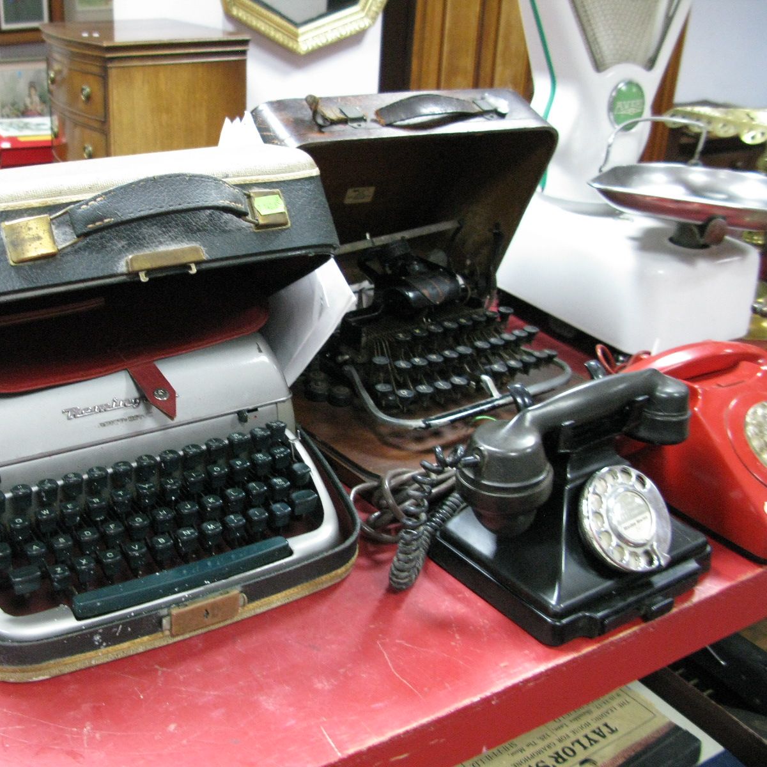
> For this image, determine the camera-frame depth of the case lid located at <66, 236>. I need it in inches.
34.5
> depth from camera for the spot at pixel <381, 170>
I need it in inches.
49.3
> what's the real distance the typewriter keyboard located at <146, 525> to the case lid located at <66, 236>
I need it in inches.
8.1
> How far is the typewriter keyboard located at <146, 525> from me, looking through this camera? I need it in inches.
36.2
